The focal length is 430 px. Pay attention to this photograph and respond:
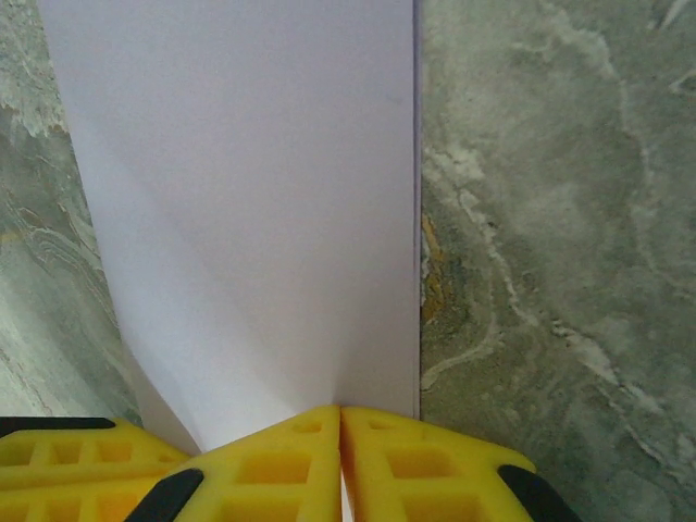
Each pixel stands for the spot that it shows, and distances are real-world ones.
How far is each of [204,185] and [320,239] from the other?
0.031m

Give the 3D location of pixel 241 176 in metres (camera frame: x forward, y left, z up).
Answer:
(0.085, 0.022, 0.017)

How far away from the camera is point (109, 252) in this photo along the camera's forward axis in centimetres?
12.2

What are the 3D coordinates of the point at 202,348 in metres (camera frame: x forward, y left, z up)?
(0.113, 0.039, -0.023)

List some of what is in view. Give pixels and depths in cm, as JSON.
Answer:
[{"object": "paper", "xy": [250, 196], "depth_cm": 8.6}]

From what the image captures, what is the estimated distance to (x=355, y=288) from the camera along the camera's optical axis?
7.9 cm

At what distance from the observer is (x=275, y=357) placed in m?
0.098

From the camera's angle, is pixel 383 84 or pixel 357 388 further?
pixel 357 388

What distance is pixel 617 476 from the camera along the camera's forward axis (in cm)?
6.4

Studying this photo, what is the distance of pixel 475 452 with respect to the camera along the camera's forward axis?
6.7 centimetres

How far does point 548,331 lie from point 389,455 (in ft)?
0.105

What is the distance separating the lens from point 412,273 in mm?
72

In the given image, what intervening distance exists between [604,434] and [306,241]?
5.8 cm

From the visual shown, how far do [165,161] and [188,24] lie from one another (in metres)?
0.030

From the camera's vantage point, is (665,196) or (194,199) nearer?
(665,196)

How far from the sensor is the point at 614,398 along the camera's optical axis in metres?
0.061

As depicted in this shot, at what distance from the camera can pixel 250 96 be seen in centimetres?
7.8

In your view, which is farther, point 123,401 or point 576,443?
point 123,401
